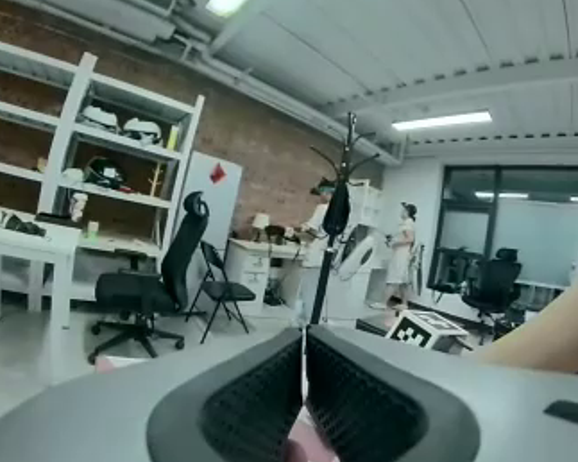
Question: Say the depth of the spot at (54,201).
Answer: 1.52 metres.

Question: Between the spot at (530,79) and the spot at (290,292), what's closest to the camera?
Answer: The spot at (530,79) is closer to the camera.

Question: Depth estimate for the spot at (238,212), please.
Answer: Estimated at 3.02 metres.

Question: the camera and the spot at (519,113) less than 4.8 metres apart? (yes/no)
Answer: yes

Question: How much distance separates the camera from the spot at (276,299)?
Answer: About 3.14 metres.

Question: How far into the scene is the spot at (505,124), counting from the camera?
Answer: The depth is 2.64 metres.

